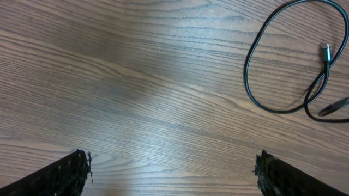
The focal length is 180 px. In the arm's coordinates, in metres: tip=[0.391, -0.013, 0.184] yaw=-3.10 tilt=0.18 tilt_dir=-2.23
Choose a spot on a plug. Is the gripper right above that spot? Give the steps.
Plug: pixel (326, 51)
Where the gripper would land: (160, 82)
Gap right in the image ~ 0.267 m
Gap up in the image ~ 0.048 m
Image right, in the arm's axes = (cos(yaw), sin(yaw)) = (cos(-3.10), sin(-3.10)) = (-0.999, -0.042)
Image up, in the arm's axes = (-sin(yaw), cos(yaw)) = (0.042, -0.999)
Move = gap right * image right + gap up * image up = 0.267 * (-0.999, -0.042) + 0.048 * (0.042, -0.999) = (-0.265, -0.059) m
New position = tip + move = (0.391, -0.013) + (-0.265, -0.059) = (0.126, -0.072) m
Length of the move = sqrt((-0.265)**2 + (-0.059)**2) = 0.271 m
Lined up (within 0.02 m)? 0.271 >= 0.02, so no
